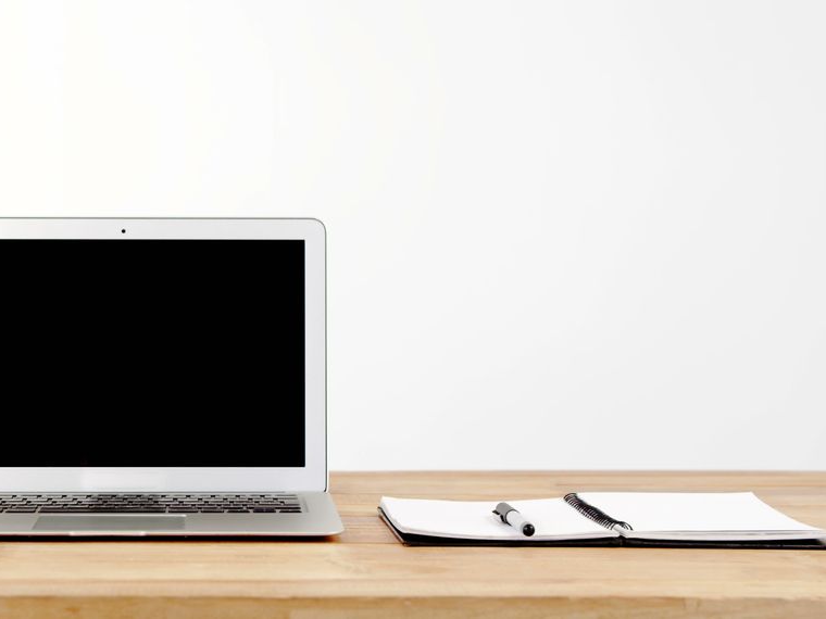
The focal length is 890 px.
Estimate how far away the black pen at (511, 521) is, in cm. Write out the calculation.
Opposite edges: (495, 506), (535, 533)
Actual span parallel to the image plane ≈ 4.5 cm
Span in the image = √((535 − 495)² + (533 − 506)²) = 48 px
Distance = focal length × actual span / span in the image = 890 × 4.5 / 48 = 83.4 cm
